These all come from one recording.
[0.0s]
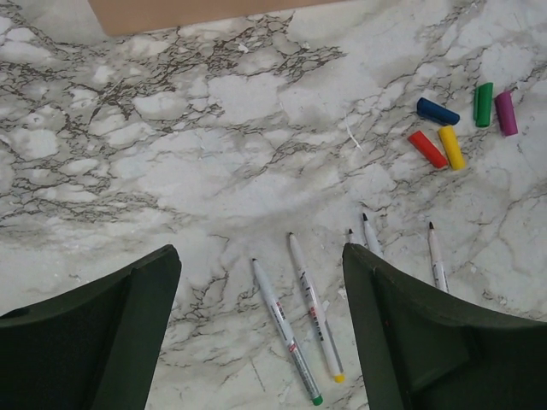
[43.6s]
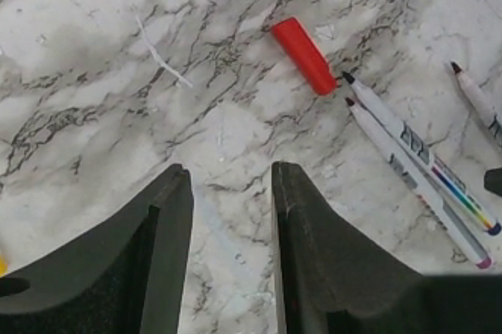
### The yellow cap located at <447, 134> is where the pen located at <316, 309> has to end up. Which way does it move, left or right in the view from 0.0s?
Right.

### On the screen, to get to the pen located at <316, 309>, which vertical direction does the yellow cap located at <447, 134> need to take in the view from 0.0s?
Down.

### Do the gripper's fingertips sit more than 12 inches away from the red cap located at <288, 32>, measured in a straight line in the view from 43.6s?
No.

